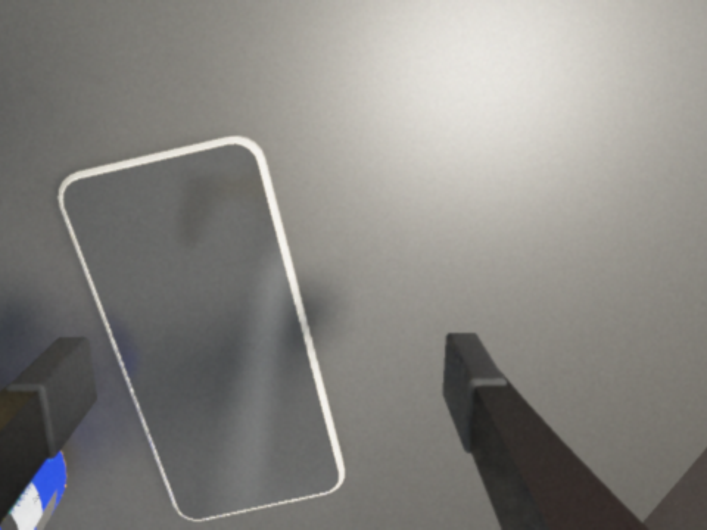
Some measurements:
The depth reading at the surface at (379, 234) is 8.6 in.
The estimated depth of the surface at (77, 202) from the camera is 7.8 in.
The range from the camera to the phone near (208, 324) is 8.5 in.
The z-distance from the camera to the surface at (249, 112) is 7.9 in.
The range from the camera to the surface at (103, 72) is 7.6 in.
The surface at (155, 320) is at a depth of 8.4 in.
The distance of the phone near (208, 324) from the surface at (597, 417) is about 6.7 in.
